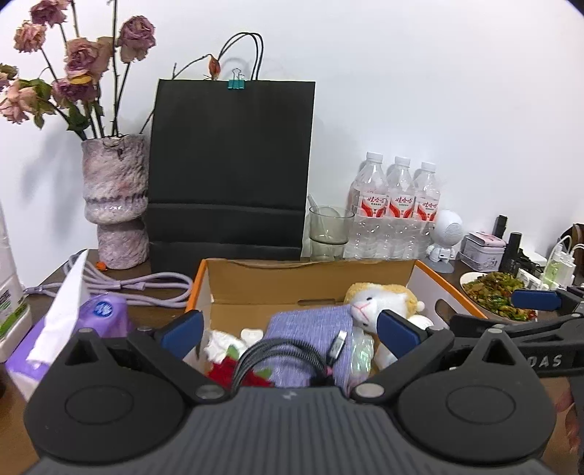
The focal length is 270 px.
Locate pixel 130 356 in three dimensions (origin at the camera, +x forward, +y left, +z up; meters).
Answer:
(0.078, 0.056, -0.039)

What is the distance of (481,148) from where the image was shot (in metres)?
0.524

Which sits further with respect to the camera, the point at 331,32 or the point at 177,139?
the point at 331,32

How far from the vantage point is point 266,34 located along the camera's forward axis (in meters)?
0.406

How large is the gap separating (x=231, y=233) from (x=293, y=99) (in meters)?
0.229

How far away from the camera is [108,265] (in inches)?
16.90

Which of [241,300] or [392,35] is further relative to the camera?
[392,35]

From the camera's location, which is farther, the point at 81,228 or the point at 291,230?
the point at 81,228

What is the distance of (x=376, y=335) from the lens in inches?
10.98

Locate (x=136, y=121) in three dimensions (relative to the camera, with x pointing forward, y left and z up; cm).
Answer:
(44.1, 30.7, 24.6)

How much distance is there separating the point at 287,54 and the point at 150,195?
1.169 ft

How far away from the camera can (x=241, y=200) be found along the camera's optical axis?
413 mm

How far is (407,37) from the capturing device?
41.8 centimetres

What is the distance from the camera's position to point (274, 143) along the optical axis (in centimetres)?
38.8

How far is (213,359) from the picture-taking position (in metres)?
0.246

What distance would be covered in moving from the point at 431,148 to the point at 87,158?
677mm

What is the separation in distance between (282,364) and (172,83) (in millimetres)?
408
